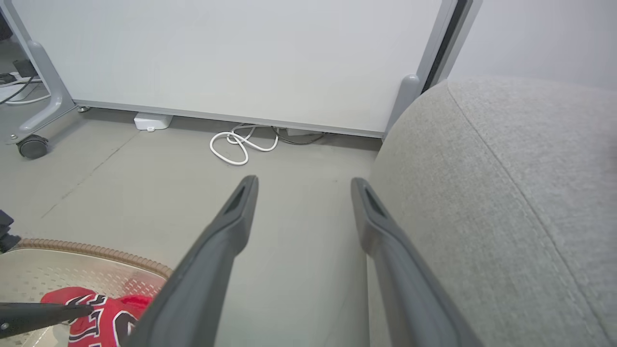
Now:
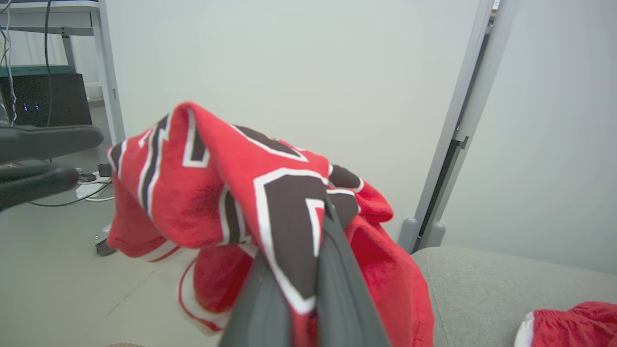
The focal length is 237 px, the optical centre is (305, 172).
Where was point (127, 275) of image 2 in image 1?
[62, 175]
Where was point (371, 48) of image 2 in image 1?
out of view
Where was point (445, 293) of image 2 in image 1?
[488, 114]
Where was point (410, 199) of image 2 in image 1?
[414, 45]
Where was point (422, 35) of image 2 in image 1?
out of view
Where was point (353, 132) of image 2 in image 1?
out of view
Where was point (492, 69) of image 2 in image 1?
out of view
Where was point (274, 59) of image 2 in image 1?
out of view
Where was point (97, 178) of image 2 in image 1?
[17, 79]
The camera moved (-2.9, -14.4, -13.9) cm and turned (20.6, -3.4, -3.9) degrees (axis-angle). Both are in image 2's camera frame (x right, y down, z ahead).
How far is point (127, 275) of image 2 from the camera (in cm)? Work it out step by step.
Match in image 1: (62, 175)
Lens distortion: too large to triangulate
Estimated depth ~ 70.3 cm
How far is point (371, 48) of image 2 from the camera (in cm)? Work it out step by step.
Match in image 1: out of view, so can't triangulate
Estimated depth ~ 55.6 cm
